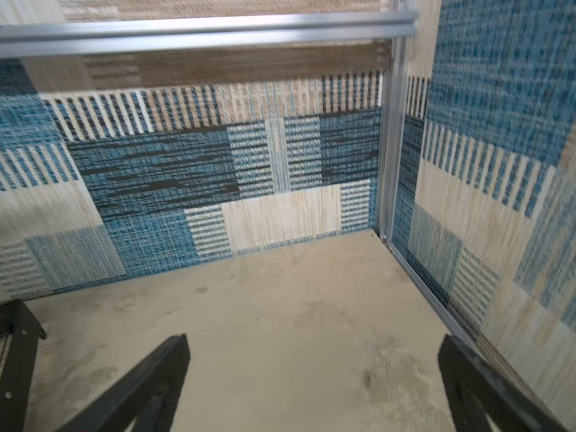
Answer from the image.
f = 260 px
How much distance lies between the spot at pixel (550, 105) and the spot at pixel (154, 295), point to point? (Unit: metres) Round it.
Straight line: 0.61 m.
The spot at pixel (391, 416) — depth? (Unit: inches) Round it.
Estimated at 12 in.
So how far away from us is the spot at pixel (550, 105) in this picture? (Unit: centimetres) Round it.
Around 22 cm.
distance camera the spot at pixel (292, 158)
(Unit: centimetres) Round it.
Somewhere near 52 cm.
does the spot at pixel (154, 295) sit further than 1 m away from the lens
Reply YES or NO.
NO
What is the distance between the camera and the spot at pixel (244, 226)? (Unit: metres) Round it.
The depth is 0.57 m.
